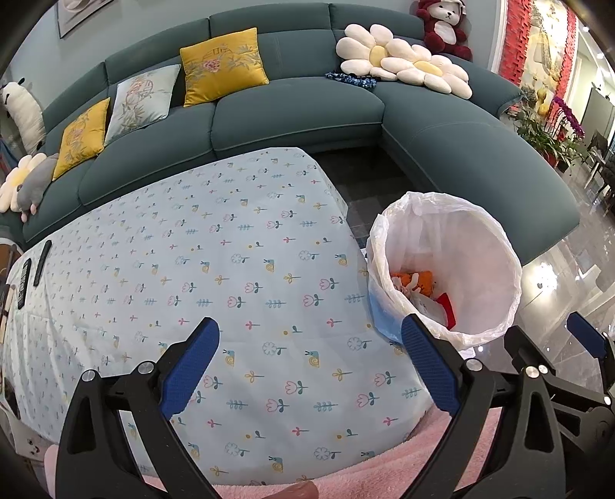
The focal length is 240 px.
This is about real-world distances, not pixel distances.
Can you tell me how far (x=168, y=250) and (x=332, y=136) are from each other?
0.763 m

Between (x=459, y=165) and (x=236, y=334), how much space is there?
0.681 m

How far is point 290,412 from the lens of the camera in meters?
0.212

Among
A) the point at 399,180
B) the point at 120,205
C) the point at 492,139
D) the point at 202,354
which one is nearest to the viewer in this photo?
the point at 202,354

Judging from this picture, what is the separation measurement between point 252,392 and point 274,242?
0.208 m

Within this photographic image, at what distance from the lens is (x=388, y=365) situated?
9.28 inches

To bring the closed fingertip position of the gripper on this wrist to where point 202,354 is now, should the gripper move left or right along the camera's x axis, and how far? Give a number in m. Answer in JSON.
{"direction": "left", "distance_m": 0.048}

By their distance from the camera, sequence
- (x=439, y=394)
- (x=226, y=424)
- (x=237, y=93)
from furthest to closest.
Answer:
(x=237, y=93)
(x=226, y=424)
(x=439, y=394)

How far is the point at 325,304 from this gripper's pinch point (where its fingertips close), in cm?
16.0

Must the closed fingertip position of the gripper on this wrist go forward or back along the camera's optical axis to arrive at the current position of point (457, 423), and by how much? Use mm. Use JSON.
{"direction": "back", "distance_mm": 88}

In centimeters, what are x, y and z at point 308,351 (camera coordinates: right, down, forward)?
(0.0, 11.6, 25.3)

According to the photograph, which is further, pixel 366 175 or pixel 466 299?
pixel 366 175

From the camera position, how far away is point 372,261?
0.953 ft

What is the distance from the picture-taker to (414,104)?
752 millimetres

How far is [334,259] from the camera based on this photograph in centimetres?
32.3

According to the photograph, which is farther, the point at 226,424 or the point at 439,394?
the point at 226,424

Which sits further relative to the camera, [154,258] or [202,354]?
[154,258]

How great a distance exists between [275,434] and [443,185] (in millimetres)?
701

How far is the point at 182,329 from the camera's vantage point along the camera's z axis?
10.60 inches

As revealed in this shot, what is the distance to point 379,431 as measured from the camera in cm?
19.2

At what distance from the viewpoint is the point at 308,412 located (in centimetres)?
21.2

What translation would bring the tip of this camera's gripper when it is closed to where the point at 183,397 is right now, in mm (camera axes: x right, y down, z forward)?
(-48, 23, -61)

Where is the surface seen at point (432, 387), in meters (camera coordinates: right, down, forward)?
(0.050, 0.056, 0.075)

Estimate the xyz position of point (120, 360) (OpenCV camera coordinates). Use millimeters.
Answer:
(-273, 161, 234)

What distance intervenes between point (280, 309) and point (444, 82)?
1316 mm

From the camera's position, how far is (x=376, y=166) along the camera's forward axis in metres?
1.154

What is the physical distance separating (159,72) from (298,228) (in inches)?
49.49
